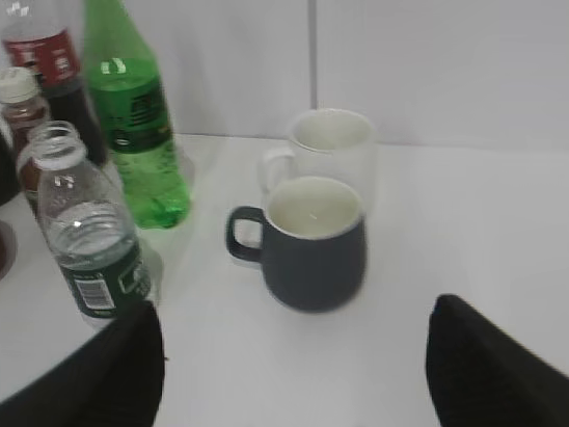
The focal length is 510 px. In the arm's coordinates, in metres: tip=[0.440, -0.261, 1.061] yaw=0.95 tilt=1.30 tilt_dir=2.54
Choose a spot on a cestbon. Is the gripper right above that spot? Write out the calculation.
Cestbon: at (88, 244)
Spot straight below the gripper: below the image
Offset right in the image: about -0.142 m
Offset up in the image: about 0.180 m
Image right, in the arm's axes = (cos(yaw), sin(yaw)) = (cos(0.95), sin(0.95)) = (0.582, 0.813)
Image up, in the arm's axes = (-sin(yaw), cos(yaw)) = (-0.813, 0.582)
Move = offset right * image right + offset up * image up = -0.142 * (0.582, 0.813) + 0.180 * (-0.813, 0.582) = (-0.229, -0.011) m
Target = tip + move = (0.440, -0.261) + (-0.229, -0.011) = (0.211, -0.272) m
Distance to move = sqrt((-0.229)^2 + (-0.011)^2) = 0.229 m
Lined up (within 0.02 m)? 0.229 >= 0.02, so no
